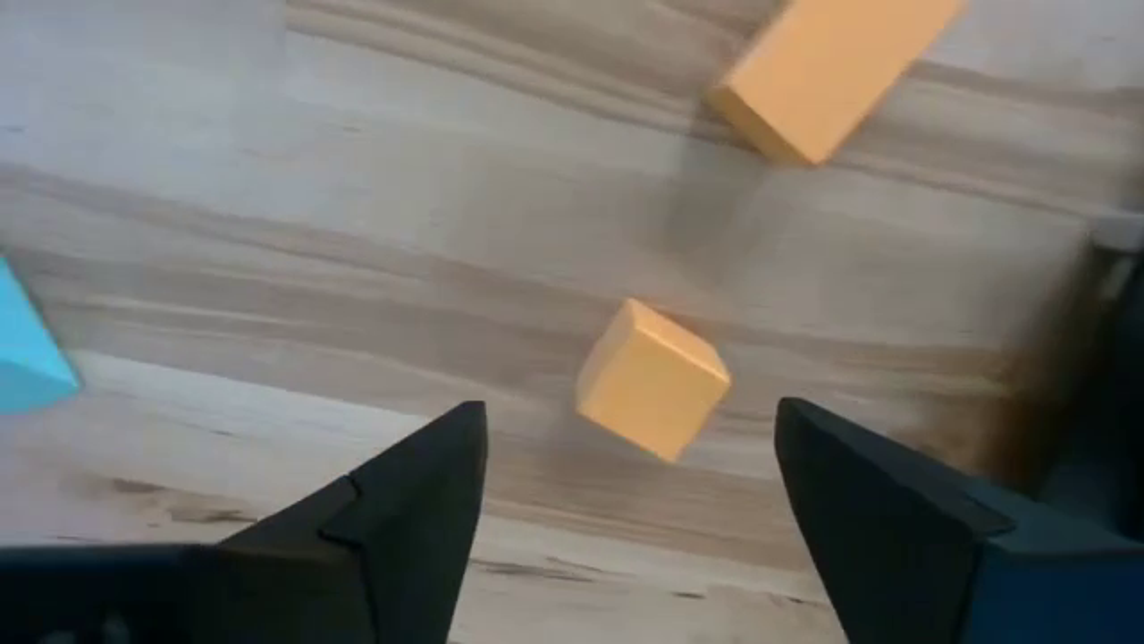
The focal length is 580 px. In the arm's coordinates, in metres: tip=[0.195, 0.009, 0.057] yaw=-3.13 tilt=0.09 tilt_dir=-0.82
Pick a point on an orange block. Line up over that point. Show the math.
Orange block: pixel (653, 383)
Going straight down, the gripper lands at: (635, 346)
Error right in the picture ≈ 0.005 m
Error up in the picture ≈ -0.009 m
Picture right, in the arm's axes = (cos(yaw), sin(yaw)) = (cos(-3.13), sin(-3.13)) = (-1.000, -0.012)
Picture up, in the arm's axes = (-sin(yaw), cos(yaw)) = (0.012, -1.000)
Move = error right × picture right + error up × picture up = 0.005 × (-1.000, -0.012) + (-0.009) × (0.012, -1.000) = (-0.005, 0.009) m
New position = tip + move = (0.195, 0.009) + (-0.005, 0.009) = (0.190, 0.018) m
Length of the move = √((-0.005)² + 0.009²) = 0.010 m
Already lined up (within 0.02 m)? 0.010 < 0.02, so yes
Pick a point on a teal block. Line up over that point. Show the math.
Teal block: pixel (38, 376)
Going straight down, the gripper lands at: (635, 346)
Error right in the picture ≈ -0.182 m
Error up in the picture ≈ -0.017 m
Picture right, in the arm's axes = (cos(yaw), sin(yaw)) = (cos(-3.13), sin(-3.13)) = (-1.000, -0.012)
Picture up, in the arm's axes = (-sin(yaw), cos(yaw)) = (0.012, -1.000)
Move = error right × picture right + error up × picture up = -0.182 × (-1.000, -0.012) + (-0.017) × (0.012, -1.000) = (0.182, 0.019) m
New position = tip + move = (0.195, 0.009) + (0.182, 0.019) = (0.377, 0.028) m
Length of the move = √(0.182² + 0.019²) = 0.183 m
Already lined up (within 0.02 m)? 0.183 ≥ 0.02, so no
